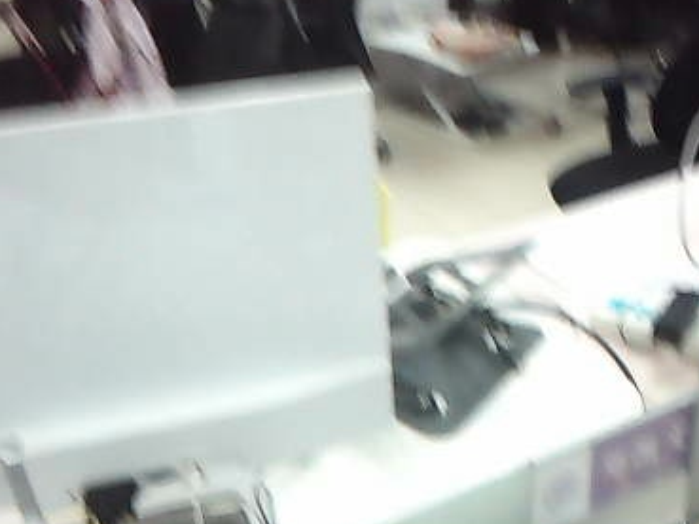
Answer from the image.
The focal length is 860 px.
Ranking pixel (449, 178) and pixel (235, 133) by distance from the camera, which comes out farther?
Pixel (449, 178).
Tell me if pixel (82, 150) is farther away than pixel (23, 470).
No.
Tell me how far into the scene pixel (44, 509) sits, measured from the camera.
Approx. 718 millimetres.
Tell me the distance from the viewpoint to pixel (6, 386).
Approx. 677 millimetres.
Pixel (61, 358) — depth?
Approx. 675 millimetres.
What distance is there between pixel (449, 178) and pixel (23, 470)?
Approx. 3026 millimetres.
